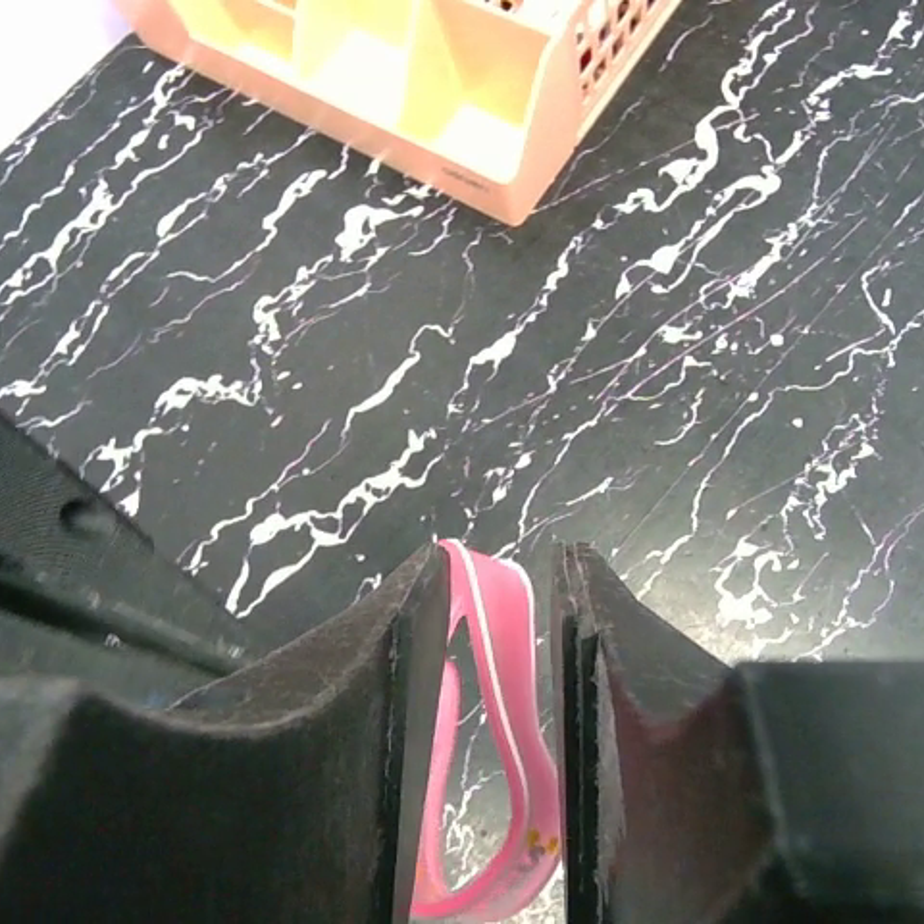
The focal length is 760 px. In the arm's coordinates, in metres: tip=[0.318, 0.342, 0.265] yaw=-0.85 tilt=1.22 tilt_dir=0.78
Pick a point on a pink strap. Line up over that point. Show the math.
Pink strap: at (489, 591)
Going straight down, the gripper lands at: (505, 561)
Error right in the picture ≈ -0.003 m
Error up in the picture ≈ -0.007 m
Picture right, in the arm's axes = (cos(yaw), sin(yaw)) = (cos(-0.85), sin(-0.85)) = (0.660, -0.751)
Picture up, in the arm's axes = (-sin(yaw), cos(yaw)) = (0.751, 0.660)
Move = error right × picture right + error up × picture up = -0.003 × (0.660, -0.751) + (-0.007) × (0.751, 0.660) = (-0.007, -0.002) m
Goal = tip + move = (0.318, 0.342) + (-0.007, -0.002) = (0.311, 0.340) m
Length of the move = √((-0.007)² + (-0.002)²) = 0.007 m
Lined up before moving (within 0.02 m)? 0.007 < 0.02, so yes
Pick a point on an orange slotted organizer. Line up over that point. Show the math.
Orange slotted organizer: at (472, 95)
Going straight down, the gripper lands at: (505, 561)
Error right in the picture ≈ -0.062 m
Error up in the picture ≈ 0.342 m
Picture right, in the arm's axes = (cos(yaw), sin(yaw)) = (cos(-0.85), sin(-0.85)) = (0.660, -0.751)
Picture up, in the arm's axes = (-sin(yaw), cos(yaw)) = (0.751, 0.660)
Move = error right × picture right + error up × picture up = -0.062 × (0.660, -0.751) + 0.342 × (0.751, 0.660) = (0.216, 0.272) m
Goal = tip + move = (0.318, 0.342) + (0.216, 0.272) = (0.534, 0.614) m
Length of the move = √(0.216² + 0.272²) = 0.347 m
Lined up before moving (within 0.02 m)? 0.347 ≥ 0.02, so no
